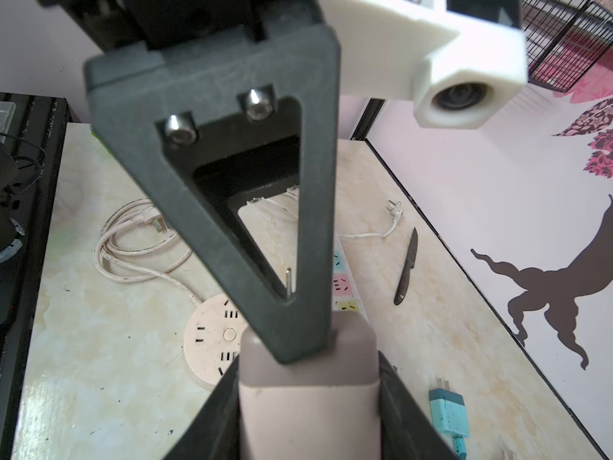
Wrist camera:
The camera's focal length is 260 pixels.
Q: Who's closer to the camera, the point at (133, 129) or the point at (473, 411)?
A: The point at (133, 129)
Q: How far does the camera sit from the point at (498, 436), in centimetres?
A: 38.0 cm
Q: depth from camera for the point at (275, 373)
(Unit: centimetres)
A: 7.5 cm
Q: How far apart are the point at (473, 411) and the point at (498, 436) in real space, point to point, in centimetres?
A: 4.1 cm
Q: Compute the norm of the vector from the point at (133, 129) to the point at (495, 428). (Unit: centimetres)
A: 54.4 cm
Q: I'd like the distance from the camera to the point at (538, 325). (Unit: centimetres)
A: 50.5 cm
Q: What's the depth to the point at (436, 201), in centimetres?
A: 65.7 cm
